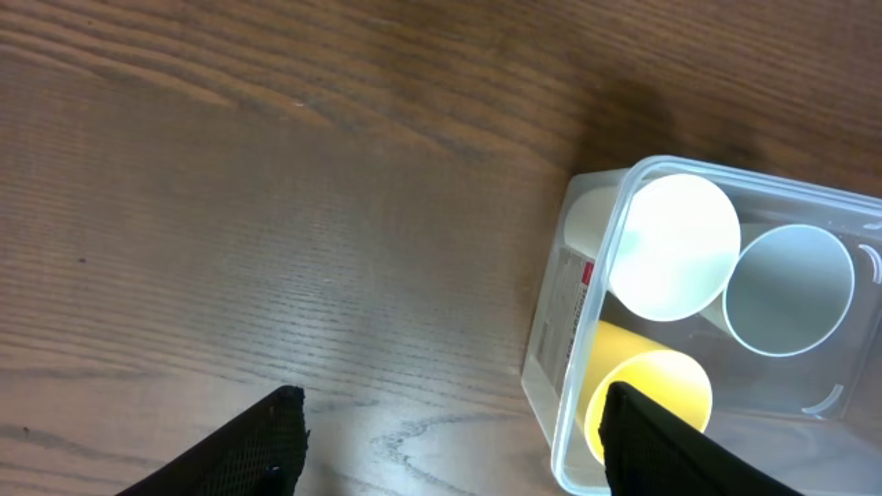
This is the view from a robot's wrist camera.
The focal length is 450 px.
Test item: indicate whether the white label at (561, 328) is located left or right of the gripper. Right
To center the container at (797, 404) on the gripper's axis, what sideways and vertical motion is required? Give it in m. Right by 0.298 m, down by 0.210 m
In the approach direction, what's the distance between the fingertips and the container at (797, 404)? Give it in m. 0.207 m
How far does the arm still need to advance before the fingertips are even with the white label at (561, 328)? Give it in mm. 169 mm
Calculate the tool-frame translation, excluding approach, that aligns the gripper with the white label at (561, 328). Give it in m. Right by 0.077 m, down by 0.103 m
